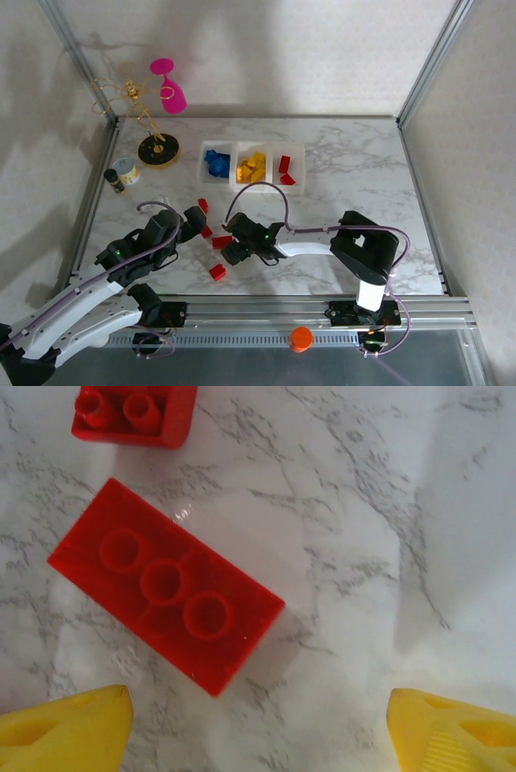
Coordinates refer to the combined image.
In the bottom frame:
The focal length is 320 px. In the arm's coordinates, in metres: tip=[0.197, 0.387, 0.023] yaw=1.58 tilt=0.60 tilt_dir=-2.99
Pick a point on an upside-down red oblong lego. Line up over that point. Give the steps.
Upside-down red oblong lego: pixel (164, 583)
Spot straight below the gripper: (263, 696)
Offset right in the picture ≈ -0.027 m
Offset up in the picture ≈ 0.034 m
Picture right, in the arm's axes = (cos(yaw), sin(yaw)) = (cos(1.58), sin(1.58)) = (-0.009, 1.000)
Picture up, in the arm's axes = (-sin(yaw), cos(yaw)) = (-1.000, -0.009)
Move = offset right × picture right + offset up × picture up = -0.027 × (-0.009, 1.000) + 0.034 × (-1.000, -0.009) = (-0.034, -0.027) m
New position = tip + move = (0.197, 0.387) + (-0.034, -0.027) = (0.163, 0.360) m
Distance to move = √((-0.034)² + (-0.027)²) = 0.043 m
Lined up before moving (within 0.02 m)? 0.043 ≥ 0.02, so no
